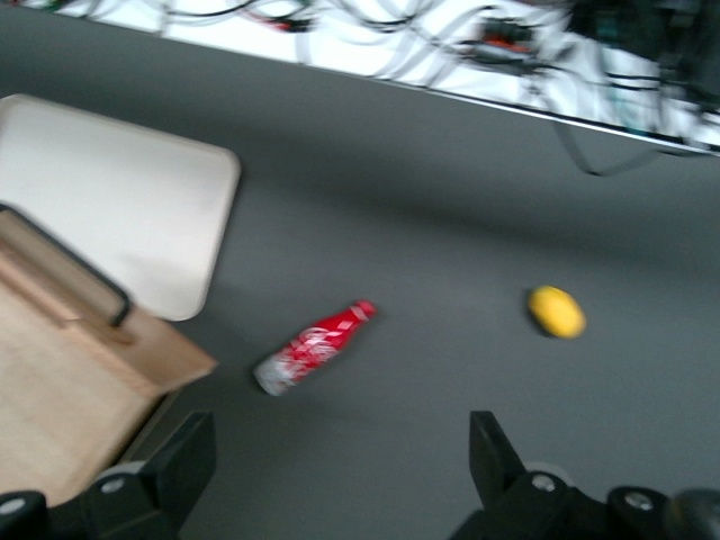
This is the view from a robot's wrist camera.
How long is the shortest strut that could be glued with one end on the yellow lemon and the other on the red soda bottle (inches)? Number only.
9
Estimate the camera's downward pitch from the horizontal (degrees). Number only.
89
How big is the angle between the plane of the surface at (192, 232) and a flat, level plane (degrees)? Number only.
0
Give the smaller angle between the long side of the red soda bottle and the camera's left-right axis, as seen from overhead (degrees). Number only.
36
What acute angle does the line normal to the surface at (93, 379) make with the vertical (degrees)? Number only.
10
